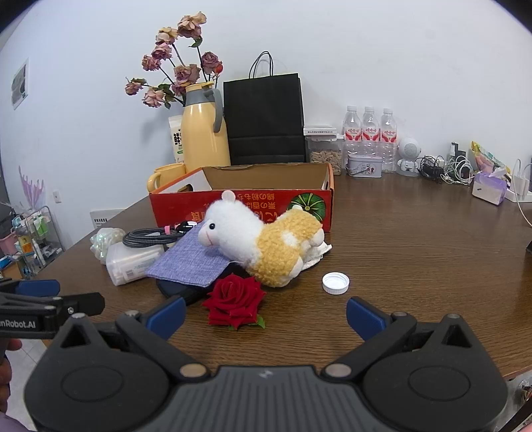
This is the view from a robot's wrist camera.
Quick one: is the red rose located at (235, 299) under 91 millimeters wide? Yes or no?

yes

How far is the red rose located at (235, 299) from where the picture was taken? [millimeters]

220 millimeters

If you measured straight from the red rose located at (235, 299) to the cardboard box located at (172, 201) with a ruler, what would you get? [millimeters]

269 millimeters

